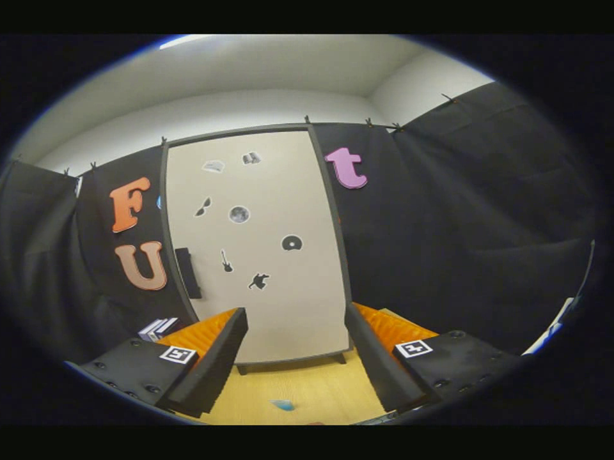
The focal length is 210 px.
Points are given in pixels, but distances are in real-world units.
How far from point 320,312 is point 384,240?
72.6 cm

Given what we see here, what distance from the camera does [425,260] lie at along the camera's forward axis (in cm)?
107.4

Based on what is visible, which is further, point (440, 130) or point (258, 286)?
point (440, 130)

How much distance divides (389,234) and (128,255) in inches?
56.75

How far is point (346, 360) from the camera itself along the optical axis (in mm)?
569

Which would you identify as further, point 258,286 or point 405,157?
point 405,157

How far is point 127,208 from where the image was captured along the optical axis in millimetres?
854

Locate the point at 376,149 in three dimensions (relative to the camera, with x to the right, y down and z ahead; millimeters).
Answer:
(418, -549, 1120)

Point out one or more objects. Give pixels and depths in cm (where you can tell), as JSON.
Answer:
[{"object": "small blue scrap", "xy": [283, 404]}, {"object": "dark bar handle", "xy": [188, 273], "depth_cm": 40.9}, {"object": "tall beige cabinet", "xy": [262, 255], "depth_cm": 45.1}, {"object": "wooden table", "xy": [300, 386], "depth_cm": 44.0}]

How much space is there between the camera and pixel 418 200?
1.125 m

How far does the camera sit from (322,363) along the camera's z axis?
56.4 centimetres

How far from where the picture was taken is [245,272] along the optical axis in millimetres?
443

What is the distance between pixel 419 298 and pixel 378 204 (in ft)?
2.244

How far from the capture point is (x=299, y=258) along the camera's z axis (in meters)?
0.465

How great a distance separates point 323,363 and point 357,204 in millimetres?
854

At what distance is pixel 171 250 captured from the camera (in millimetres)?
414

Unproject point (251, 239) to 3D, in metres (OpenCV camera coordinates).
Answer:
(-0.121, 0.023, 0.448)
